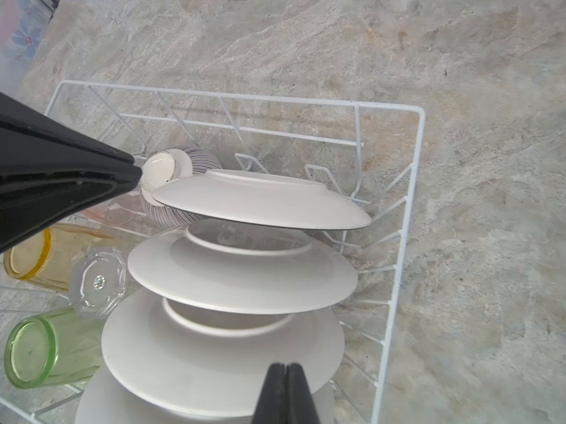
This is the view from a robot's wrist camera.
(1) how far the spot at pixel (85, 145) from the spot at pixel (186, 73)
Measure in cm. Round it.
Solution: Close to 42 centimetres.
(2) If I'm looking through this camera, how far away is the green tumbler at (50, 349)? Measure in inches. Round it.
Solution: Approximately 12 inches.
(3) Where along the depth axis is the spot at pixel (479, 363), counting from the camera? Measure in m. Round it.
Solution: It's 0.29 metres away.
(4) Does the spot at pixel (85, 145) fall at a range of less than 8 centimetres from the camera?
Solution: No.
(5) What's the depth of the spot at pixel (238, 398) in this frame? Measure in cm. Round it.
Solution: About 19 centimetres from the camera.
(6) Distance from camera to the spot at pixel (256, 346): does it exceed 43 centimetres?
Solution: No.
